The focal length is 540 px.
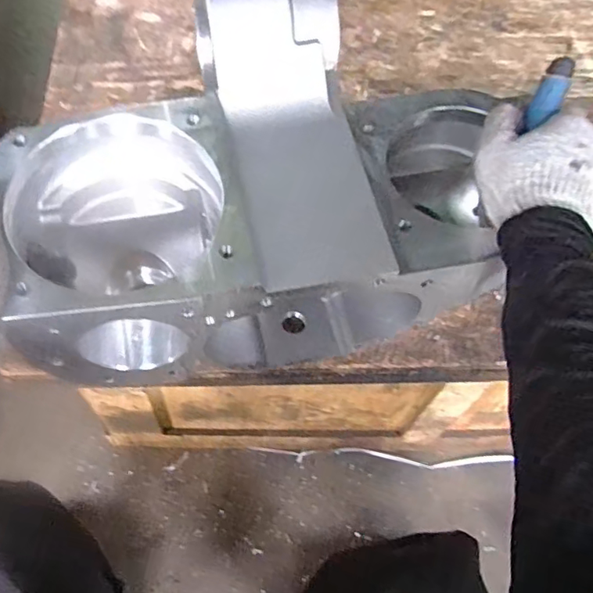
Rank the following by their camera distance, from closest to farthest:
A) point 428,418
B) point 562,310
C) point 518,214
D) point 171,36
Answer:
point 562,310, point 518,214, point 171,36, point 428,418

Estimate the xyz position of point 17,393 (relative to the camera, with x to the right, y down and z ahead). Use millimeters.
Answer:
(-539, 187, 963)

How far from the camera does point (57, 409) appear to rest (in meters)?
0.95

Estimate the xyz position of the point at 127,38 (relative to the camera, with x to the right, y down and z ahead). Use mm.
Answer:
(-226, -327, 745)

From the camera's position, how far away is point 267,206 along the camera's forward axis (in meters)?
0.42

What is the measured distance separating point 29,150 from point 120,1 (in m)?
0.47

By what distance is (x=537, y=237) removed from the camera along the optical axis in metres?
0.39

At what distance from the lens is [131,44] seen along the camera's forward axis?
739 mm

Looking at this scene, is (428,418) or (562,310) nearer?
(562,310)

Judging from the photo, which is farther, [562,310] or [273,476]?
[273,476]

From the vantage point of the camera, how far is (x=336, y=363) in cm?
52.5

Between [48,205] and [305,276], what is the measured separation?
23.0 cm

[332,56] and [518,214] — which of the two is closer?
[518,214]

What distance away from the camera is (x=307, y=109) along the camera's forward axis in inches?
18.59

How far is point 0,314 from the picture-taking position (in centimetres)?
33.9

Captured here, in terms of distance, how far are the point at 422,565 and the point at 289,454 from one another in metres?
0.50

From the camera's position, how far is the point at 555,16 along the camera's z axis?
82.0 centimetres

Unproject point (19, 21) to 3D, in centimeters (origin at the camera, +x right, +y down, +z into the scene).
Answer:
(-75.7, -72.8, 152.2)

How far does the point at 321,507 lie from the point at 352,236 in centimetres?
62.6

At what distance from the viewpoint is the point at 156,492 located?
880 millimetres

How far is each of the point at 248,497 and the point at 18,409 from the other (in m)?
0.47

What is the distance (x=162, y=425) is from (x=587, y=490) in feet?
2.31

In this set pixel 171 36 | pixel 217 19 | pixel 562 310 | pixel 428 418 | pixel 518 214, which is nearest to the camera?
pixel 562 310
